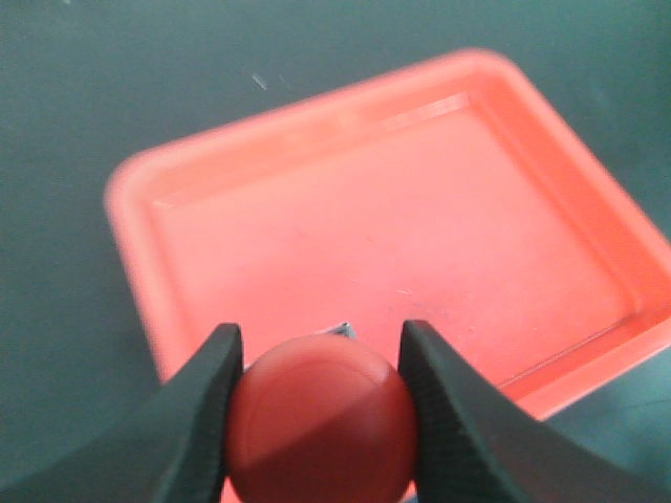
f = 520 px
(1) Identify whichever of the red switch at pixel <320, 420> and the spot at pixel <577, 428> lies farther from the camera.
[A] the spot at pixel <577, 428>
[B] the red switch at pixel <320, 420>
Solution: A
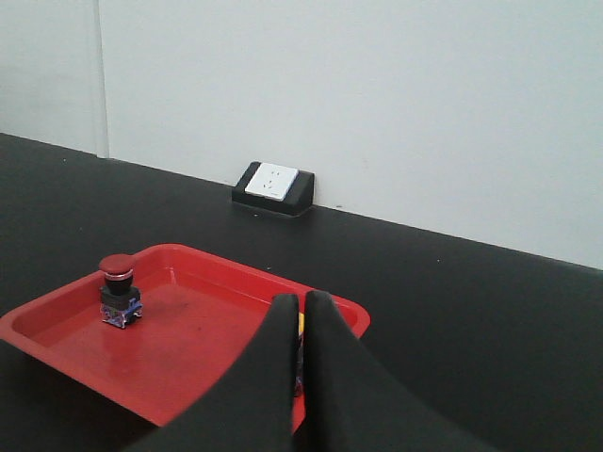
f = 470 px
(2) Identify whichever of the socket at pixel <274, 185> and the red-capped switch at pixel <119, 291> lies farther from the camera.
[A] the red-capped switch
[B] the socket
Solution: B
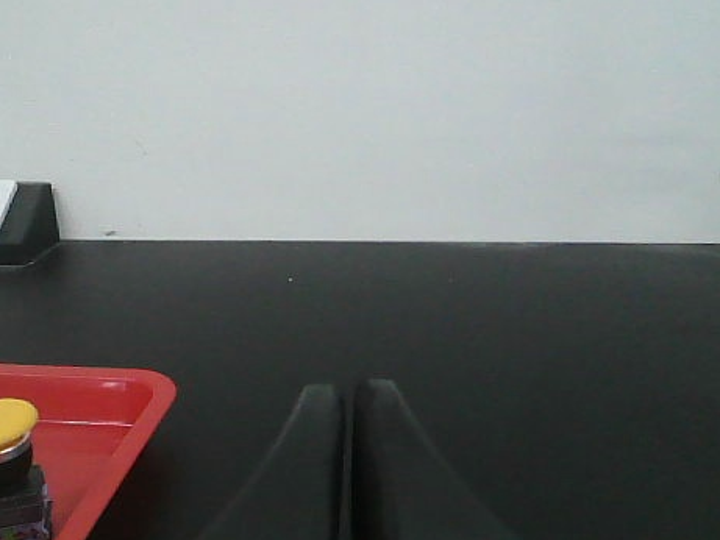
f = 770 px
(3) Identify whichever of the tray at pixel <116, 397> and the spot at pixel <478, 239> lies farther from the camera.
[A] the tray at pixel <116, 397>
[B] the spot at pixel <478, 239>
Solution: B
